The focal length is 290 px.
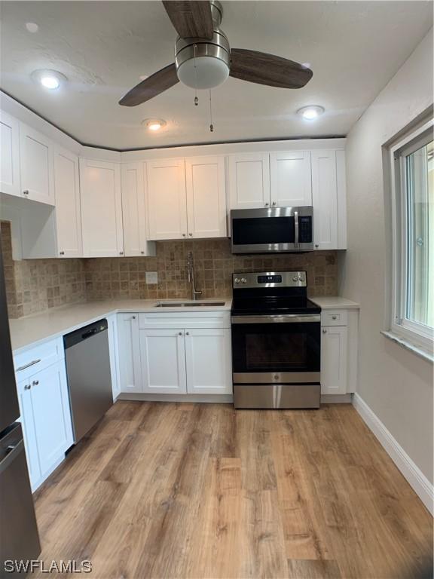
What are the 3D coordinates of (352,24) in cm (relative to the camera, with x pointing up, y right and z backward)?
(120, 61, -133)

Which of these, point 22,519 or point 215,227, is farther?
point 215,227

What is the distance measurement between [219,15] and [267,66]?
10.8 inches

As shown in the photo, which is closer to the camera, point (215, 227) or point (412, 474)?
point (412, 474)

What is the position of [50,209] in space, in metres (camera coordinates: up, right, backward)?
(0.64, -1.34, -2.37)

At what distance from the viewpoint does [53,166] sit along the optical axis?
7.59ft

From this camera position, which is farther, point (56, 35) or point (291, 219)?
point (291, 219)

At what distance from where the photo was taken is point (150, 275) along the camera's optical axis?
10.4 ft

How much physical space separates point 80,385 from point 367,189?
2.50 metres

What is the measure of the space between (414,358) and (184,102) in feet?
6.80

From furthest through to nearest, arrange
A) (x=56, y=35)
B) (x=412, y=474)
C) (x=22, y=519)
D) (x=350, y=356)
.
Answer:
1. (x=350, y=356)
2. (x=412, y=474)
3. (x=56, y=35)
4. (x=22, y=519)

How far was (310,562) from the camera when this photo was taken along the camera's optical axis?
1.25m

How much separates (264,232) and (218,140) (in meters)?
0.91

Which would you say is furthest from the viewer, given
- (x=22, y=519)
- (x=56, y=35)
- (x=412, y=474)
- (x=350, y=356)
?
(x=350, y=356)

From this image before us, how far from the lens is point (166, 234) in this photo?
2.79 meters

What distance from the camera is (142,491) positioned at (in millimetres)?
1663

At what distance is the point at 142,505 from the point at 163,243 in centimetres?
226

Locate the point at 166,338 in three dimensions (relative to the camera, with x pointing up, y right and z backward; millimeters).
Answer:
(-437, -450, -2605)

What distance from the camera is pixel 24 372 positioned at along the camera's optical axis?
156 centimetres

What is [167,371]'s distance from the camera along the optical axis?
2.63 meters

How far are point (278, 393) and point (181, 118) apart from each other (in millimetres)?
2285

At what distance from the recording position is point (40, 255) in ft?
7.83

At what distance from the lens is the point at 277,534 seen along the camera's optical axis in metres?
1.38
